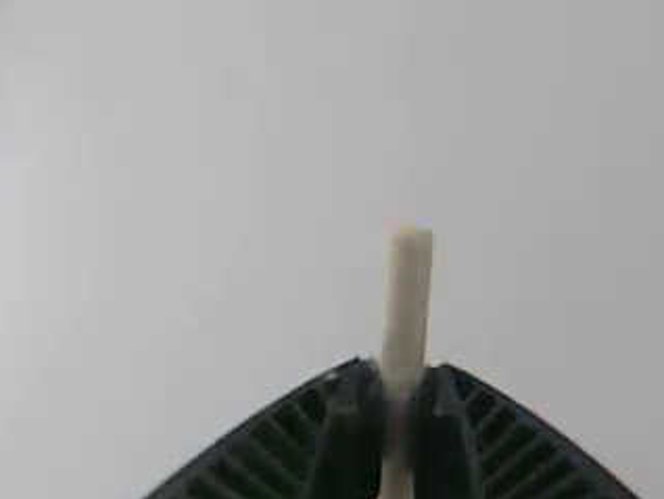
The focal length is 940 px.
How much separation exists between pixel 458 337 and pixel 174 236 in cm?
16.6

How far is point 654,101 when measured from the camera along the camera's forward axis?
0.397 meters

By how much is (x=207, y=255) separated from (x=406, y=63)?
141 mm

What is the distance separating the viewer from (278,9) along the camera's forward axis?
0.496 m

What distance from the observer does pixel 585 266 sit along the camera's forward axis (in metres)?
0.403

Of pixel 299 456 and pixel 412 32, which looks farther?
pixel 412 32

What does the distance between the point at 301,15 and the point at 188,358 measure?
7.21 inches

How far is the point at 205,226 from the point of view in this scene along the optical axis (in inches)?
19.59

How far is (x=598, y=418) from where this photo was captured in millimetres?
393

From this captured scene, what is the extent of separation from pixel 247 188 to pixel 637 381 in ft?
0.713

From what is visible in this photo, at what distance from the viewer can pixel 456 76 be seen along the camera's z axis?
44.3 centimetres

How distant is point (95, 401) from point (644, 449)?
11.07 inches

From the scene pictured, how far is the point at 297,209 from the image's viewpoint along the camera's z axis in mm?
474

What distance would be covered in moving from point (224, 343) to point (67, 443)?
10.4 centimetres

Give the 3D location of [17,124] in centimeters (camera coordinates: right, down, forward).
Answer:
(-17.7, -7.2, 56.7)

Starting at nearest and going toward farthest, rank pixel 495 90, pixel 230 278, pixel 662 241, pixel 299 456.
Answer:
1. pixel 299 456
2. pixel 662 241
3. pixel 495 90
4. pixel 230 278

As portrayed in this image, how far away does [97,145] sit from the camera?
53.8cm

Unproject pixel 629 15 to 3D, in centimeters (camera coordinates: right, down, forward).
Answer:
(13.3, -10.5, 40.7)

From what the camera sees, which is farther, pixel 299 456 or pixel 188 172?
pixel 188 172

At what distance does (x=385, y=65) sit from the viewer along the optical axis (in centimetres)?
46.2

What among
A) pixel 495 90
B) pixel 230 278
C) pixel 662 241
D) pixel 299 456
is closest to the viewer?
pixel 299 456

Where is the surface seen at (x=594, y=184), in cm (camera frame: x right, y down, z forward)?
(11.5, -2.8, 40.5)
